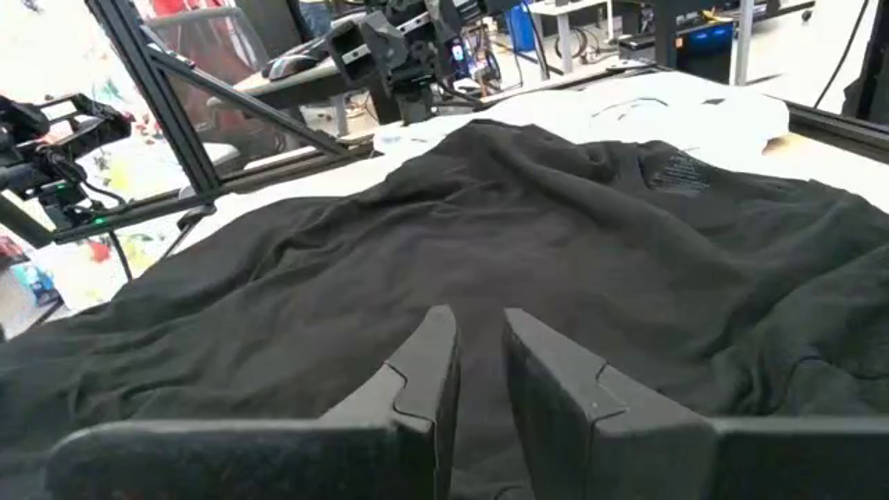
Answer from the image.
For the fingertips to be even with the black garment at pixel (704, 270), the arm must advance 161 mm.
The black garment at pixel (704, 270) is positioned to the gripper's right.
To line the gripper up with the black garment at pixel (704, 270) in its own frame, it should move 154 mm right and 54 mm down.
